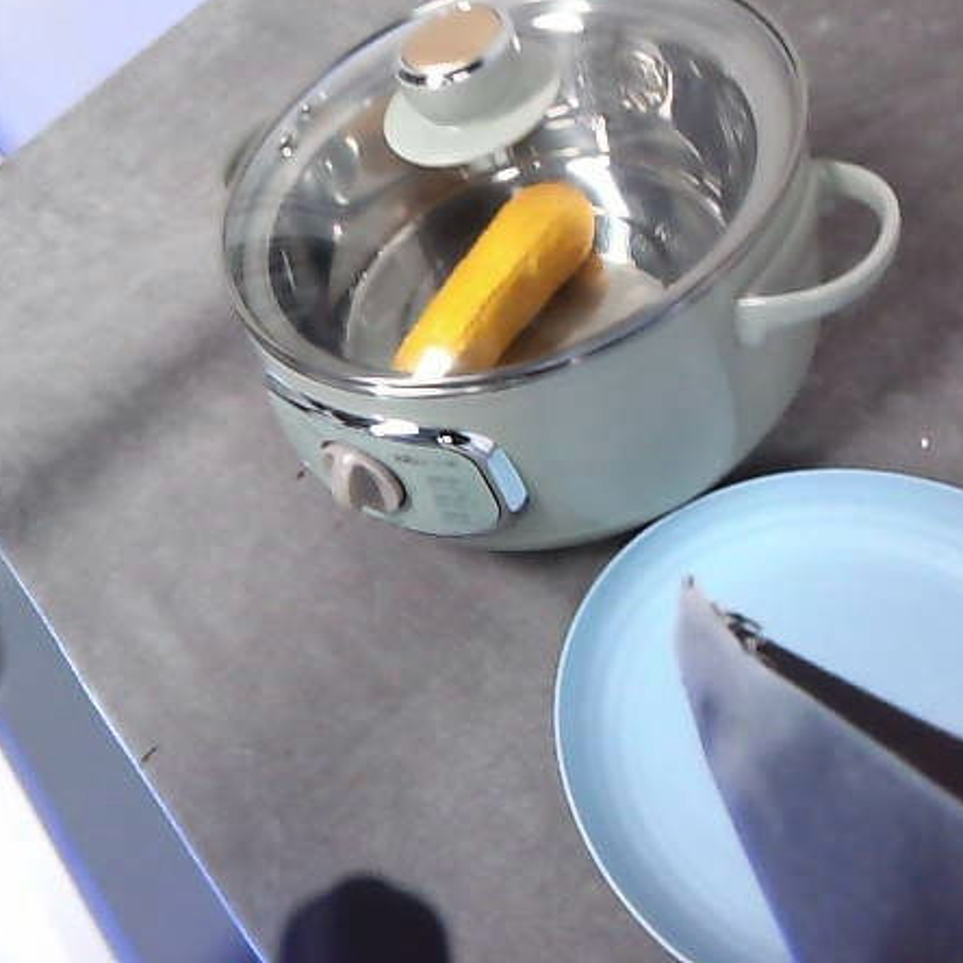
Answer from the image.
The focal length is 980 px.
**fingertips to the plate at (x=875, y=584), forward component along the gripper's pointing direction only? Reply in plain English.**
The axial distance from the jaws to the plate at (x=875, y=584) is 215 millimetres.

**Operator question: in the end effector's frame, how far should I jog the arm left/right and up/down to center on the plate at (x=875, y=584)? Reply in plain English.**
To center the plate at (x=875, y=584) on the tool axis, the gripper moves 202 millimetres to the right and 116 millimetres down.

